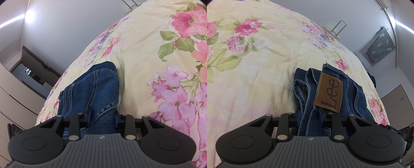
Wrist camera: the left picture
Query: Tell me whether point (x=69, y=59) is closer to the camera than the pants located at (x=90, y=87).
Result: No
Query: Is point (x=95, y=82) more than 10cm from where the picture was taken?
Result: Yes
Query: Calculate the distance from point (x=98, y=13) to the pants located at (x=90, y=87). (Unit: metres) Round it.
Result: It comes to 1.89m.
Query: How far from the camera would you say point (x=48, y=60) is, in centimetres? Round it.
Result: Looks like 238cm.
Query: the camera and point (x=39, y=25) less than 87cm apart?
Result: No
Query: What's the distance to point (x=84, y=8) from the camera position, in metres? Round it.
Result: Its depth is about 1.38m.
